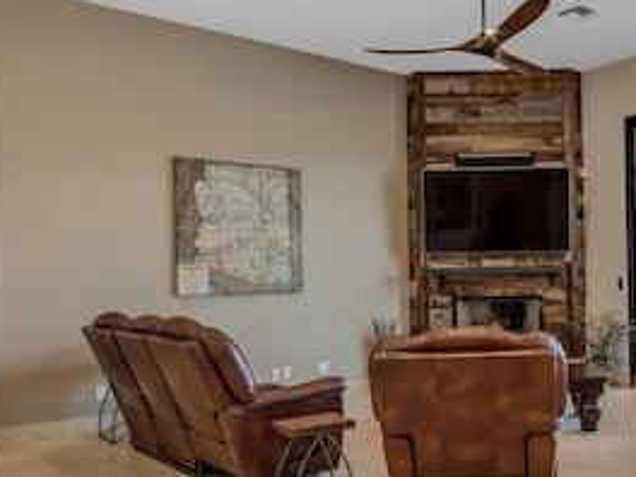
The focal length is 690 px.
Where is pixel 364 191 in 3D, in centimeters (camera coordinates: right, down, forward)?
(55, -49, 747)

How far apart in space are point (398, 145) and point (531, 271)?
202cm

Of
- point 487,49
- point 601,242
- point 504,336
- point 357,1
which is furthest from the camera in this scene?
point 601,242

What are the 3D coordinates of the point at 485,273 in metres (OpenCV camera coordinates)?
(1.83, 0.38, 7.24)

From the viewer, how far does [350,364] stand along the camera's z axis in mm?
7256

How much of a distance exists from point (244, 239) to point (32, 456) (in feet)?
8.03

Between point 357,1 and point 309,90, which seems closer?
point 357,1

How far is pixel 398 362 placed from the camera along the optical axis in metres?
3.07

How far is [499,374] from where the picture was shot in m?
2.96

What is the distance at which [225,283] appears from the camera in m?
6.64

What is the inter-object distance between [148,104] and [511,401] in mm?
4557

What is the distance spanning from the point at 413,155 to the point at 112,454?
13.6 ft

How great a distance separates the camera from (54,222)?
6.06 m

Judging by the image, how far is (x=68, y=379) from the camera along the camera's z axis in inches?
236

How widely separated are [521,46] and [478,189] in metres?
1.49

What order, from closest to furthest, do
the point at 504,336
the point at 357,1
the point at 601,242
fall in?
the point at 504,336 → the point at 357,1 → the point at 601,242

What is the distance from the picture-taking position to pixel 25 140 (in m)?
6.00

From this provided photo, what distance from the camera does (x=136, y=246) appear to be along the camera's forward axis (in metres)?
6.34

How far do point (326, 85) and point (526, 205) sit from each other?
2.42m

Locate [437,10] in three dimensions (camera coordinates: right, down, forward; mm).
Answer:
(1036, -1911, 5821)

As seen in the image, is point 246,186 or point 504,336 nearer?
point 504,336

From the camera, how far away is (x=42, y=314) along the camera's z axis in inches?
234
